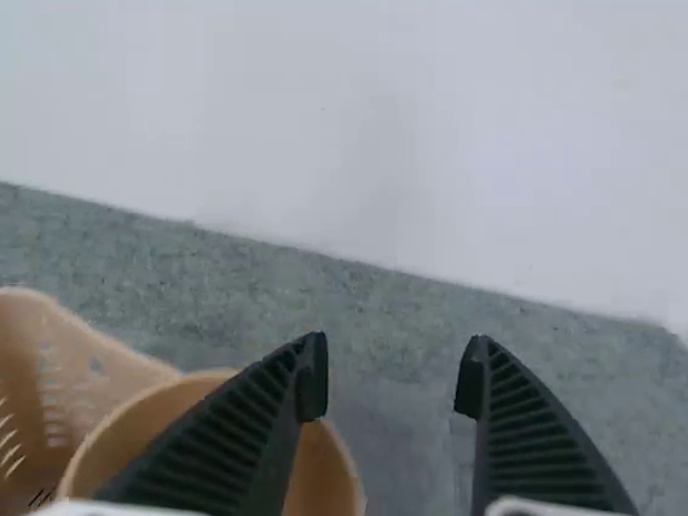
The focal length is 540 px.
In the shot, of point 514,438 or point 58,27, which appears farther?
point 58,27

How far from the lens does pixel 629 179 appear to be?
0.411 meters

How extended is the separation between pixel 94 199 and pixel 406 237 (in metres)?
0.250

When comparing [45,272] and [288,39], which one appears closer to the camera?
[288,39]

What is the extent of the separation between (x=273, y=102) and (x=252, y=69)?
0.026m

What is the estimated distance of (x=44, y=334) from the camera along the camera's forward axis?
0.206 meters

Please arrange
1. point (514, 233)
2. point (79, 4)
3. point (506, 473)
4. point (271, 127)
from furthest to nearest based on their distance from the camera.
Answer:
point (514, 233) > point (271, 127) > point (79, 4) > point (506, 473)

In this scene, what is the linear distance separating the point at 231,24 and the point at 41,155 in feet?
0.584

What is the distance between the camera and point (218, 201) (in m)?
0.435

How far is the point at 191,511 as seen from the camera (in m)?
0.080

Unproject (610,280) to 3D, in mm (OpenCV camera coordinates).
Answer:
(251, 22, 505)

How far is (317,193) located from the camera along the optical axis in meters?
0.429

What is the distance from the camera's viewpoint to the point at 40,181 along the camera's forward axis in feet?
1.375

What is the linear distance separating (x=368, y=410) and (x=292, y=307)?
9.7 cm

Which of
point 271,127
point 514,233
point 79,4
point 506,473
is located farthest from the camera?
point 514,233

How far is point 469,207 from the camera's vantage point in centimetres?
43.6

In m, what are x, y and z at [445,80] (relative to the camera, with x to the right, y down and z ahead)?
(0.066, -0.116, 0.351)

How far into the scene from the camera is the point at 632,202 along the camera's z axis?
429mm

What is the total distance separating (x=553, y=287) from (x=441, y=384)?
17.1cm

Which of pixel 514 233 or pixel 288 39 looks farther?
pixel 514 233

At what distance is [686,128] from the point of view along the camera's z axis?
374 millimetres

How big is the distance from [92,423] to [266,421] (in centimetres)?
17.9

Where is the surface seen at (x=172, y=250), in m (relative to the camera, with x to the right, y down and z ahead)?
(-0.131, -0.006, 0.425)
